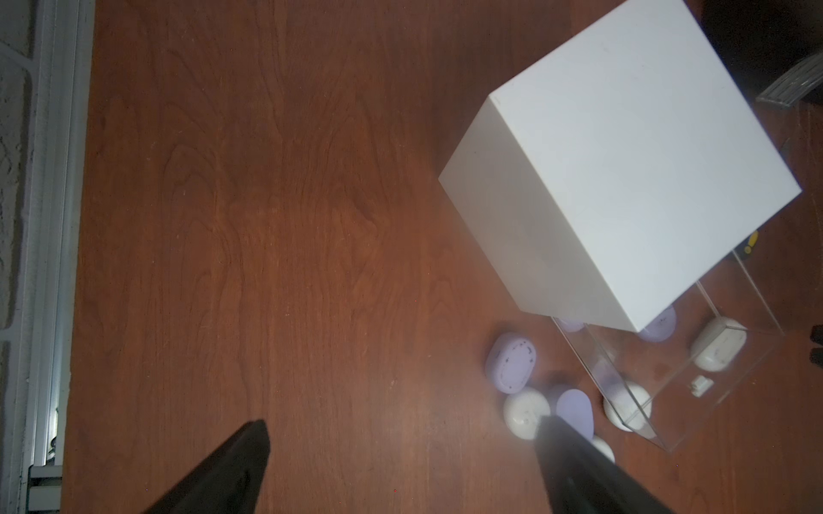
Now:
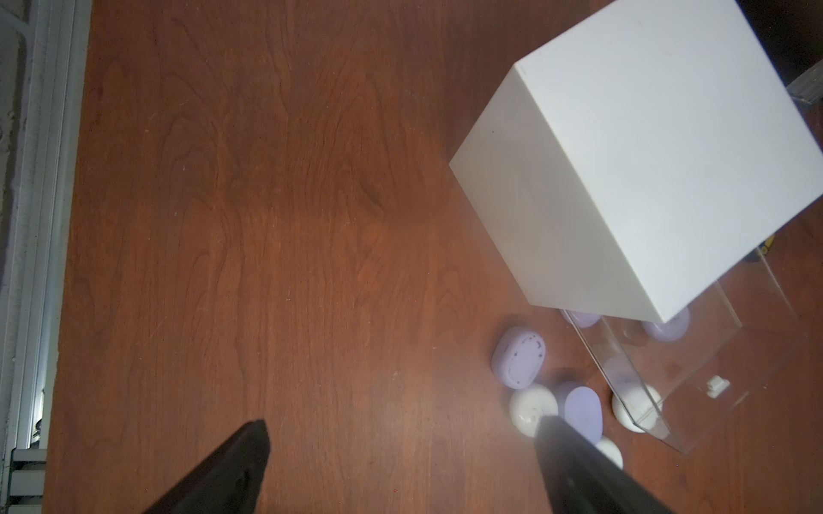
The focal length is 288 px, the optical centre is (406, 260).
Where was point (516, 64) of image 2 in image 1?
[490, 95]
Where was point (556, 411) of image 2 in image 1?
[549, 413]
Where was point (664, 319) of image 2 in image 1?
[638, 327]
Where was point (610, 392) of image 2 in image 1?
[599, 394]
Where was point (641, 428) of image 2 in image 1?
[629, 428]
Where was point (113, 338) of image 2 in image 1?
[121, 357]
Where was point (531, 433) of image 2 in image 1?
[527, 435]
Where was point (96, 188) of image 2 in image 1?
[101, 215]
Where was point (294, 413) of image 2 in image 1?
[296, 423]
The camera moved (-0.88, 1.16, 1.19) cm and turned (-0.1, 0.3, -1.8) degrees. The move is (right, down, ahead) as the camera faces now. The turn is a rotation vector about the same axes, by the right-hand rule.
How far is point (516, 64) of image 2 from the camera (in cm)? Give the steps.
Same point in image 1: (490, 95)
Lens distortion: small, but non-square pixels can throw off triangulation
Depth by eye ≈ 16.3 cm
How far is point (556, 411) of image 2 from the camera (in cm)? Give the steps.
Same point in image 1: (549, 413)
Lens distortion: small, but non-square pixels can throw off triangulation
Depth by eye ≈ 28.8 cm
